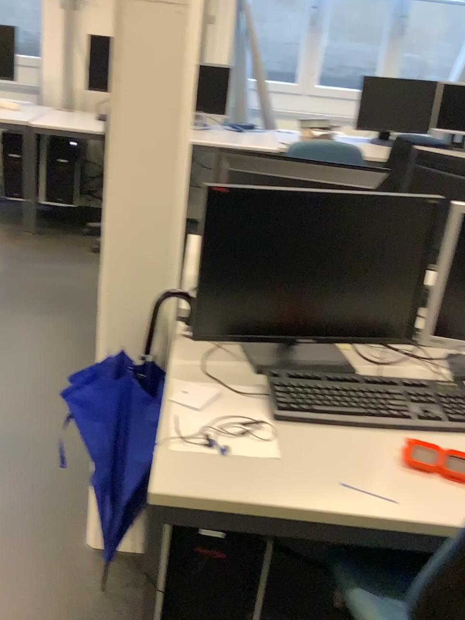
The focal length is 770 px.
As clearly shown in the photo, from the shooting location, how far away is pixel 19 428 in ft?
9.22

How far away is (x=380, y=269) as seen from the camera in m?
1.84

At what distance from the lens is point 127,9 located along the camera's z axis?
1.75 meters

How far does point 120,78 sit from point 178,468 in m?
0.94

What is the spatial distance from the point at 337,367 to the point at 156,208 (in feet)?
1.89

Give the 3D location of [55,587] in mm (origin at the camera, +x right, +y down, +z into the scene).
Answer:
(-483, 759, 2045)

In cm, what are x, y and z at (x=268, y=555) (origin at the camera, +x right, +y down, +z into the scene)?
(8, 54, 167)

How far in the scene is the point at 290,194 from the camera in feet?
5.70

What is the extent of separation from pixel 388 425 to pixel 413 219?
0.52 meters

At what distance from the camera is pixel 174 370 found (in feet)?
5.70

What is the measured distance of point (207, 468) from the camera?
1.38 metres

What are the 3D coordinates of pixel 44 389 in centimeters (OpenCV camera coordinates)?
(-78, 33, 313)

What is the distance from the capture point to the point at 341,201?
176cm

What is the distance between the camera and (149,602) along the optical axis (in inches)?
61.7

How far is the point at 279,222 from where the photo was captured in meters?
1.73

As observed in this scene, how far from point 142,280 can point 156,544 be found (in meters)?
0.76
